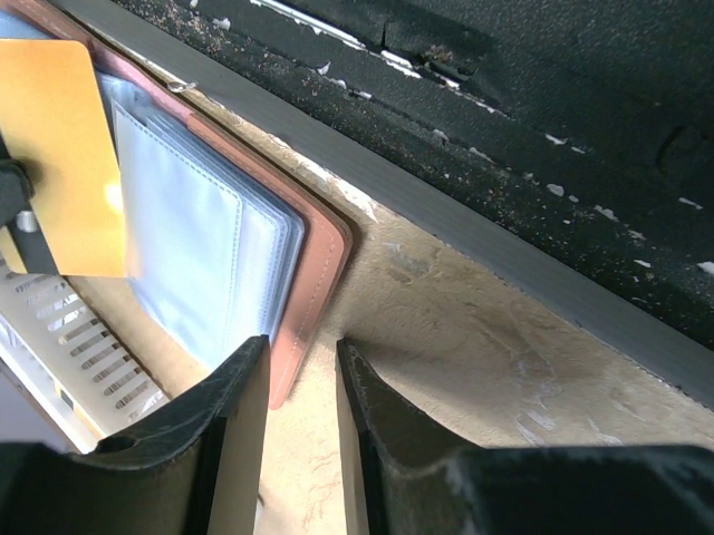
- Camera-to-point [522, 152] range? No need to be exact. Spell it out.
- eighty-five millimetres
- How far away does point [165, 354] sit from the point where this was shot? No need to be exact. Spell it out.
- two hundred forty-six millimetres
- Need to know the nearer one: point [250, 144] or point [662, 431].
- point [662, 431]
